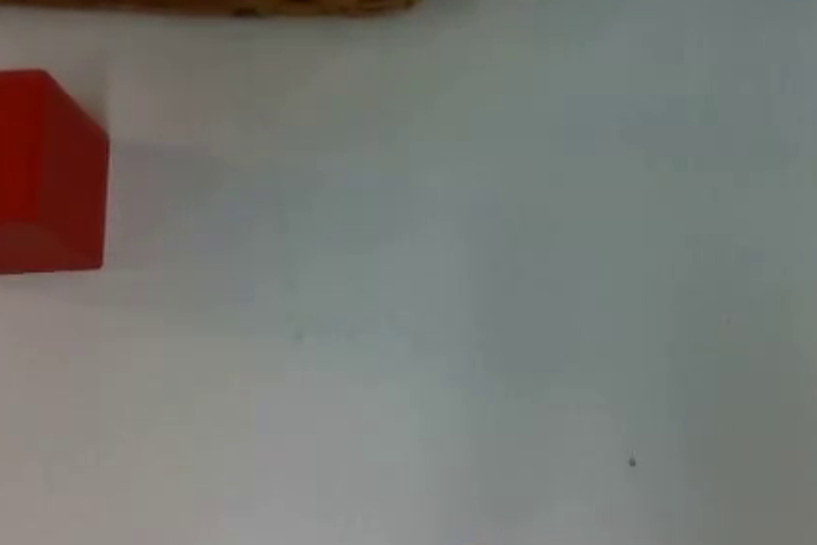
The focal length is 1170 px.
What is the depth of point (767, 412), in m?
0.36
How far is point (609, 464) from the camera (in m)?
0.36
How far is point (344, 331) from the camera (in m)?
0.37
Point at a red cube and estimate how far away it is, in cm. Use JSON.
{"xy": [20, 176], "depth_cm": 33.7}
